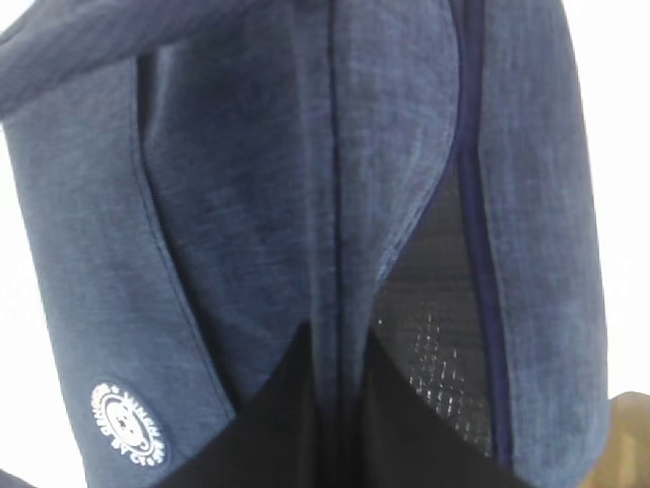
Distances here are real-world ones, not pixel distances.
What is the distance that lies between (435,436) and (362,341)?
1.01 inches

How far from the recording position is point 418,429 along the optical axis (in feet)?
0.245

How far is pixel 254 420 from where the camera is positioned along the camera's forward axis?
79mm

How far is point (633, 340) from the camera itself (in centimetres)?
52.0

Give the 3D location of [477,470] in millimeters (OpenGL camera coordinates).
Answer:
(19, -31, -64)

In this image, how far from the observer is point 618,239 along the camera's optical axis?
0.486 metres

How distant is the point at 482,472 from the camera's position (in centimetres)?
6.3

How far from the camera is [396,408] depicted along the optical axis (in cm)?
8.1

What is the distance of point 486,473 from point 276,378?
0.135 ft

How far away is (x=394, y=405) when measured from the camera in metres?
0.081

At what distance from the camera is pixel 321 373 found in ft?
0.302

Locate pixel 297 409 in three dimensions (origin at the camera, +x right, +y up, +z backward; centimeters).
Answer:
(-0.4, -2.9, -8.0)

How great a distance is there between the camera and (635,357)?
20.68 inches

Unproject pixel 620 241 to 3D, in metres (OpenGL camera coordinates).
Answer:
(0.285, -0.014, -0.487)
